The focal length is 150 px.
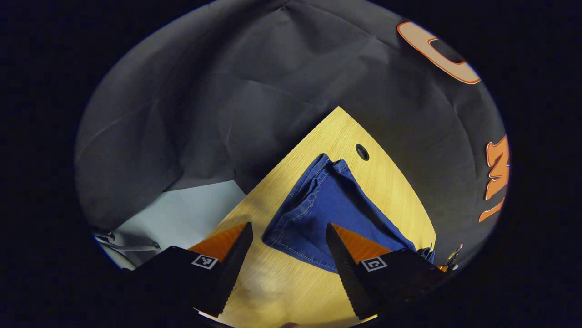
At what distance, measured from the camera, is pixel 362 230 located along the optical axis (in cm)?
23.2

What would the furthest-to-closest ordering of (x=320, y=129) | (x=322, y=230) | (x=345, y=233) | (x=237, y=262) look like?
1. (x=320, y=129)
2. (x=322, y=230)
3. (x=345, y=233)
4. (x=237, y=262)

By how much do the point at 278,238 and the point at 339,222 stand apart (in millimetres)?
112

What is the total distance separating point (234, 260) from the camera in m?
0.08

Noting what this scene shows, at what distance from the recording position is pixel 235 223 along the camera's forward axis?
0.516 feet

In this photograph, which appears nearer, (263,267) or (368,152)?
(263,267)

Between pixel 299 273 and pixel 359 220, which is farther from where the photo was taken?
pixel 359 220

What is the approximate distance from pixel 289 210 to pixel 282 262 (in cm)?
8.5

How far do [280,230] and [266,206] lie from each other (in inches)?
1.67

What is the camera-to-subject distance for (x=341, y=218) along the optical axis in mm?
227

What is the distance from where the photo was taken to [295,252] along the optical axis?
6.50 inches

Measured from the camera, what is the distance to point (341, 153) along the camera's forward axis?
32.0 cm

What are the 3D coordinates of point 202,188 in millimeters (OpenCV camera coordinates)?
(-596, 163, 837)

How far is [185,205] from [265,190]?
0.86 m

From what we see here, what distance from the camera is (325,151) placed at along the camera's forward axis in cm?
29.6

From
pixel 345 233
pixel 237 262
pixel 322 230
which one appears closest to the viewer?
pixel 237 262

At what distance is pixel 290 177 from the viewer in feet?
0.74

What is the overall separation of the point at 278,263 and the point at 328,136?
0.30 meters

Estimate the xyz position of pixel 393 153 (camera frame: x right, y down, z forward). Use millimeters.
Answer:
(381, -58, 442)

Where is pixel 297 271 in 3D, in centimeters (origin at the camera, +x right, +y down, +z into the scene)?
(0.9, 16.4, 15.4)

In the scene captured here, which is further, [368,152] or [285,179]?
[368,152]

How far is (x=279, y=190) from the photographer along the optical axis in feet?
0.68

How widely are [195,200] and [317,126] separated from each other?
88.9 centimetres
